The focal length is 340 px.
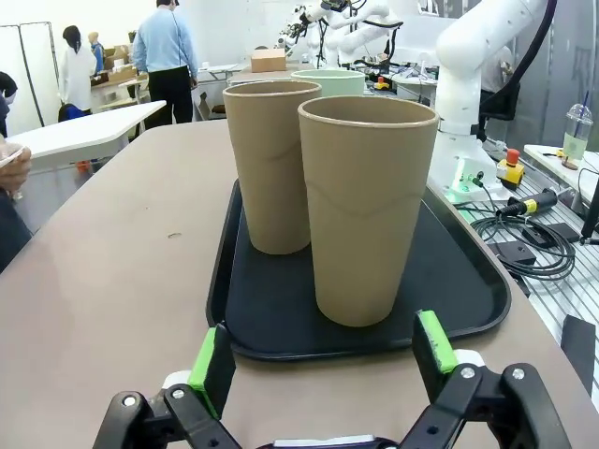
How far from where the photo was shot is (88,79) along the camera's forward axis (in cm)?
319.1

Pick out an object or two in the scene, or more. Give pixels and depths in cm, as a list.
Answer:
- emergency-stop button (510, 167): 78.8 cm

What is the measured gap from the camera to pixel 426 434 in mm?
62

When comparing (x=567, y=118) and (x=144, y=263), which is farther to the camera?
(x=567, y=118)

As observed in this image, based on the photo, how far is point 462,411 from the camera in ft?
0.220

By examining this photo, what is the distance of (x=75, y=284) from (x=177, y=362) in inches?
6.56

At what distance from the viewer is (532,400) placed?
0.213 ft

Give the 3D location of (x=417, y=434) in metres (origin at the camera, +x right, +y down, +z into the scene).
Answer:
(0.027, 0.046, 0.062)

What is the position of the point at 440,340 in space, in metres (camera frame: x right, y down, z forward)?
(0.049, 0.039, 0.105)

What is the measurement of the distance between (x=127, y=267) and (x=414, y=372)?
292mm

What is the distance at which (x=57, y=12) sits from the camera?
352.2 centimetres

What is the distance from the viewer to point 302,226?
32.9 centimetres

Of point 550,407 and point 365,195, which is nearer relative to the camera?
point 550,407

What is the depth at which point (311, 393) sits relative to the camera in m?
0.209

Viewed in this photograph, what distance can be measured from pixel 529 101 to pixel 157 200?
389.3 centimetres

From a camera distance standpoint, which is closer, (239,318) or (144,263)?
(239,318)

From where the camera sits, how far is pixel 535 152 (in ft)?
2.852

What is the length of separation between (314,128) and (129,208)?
0.365 m
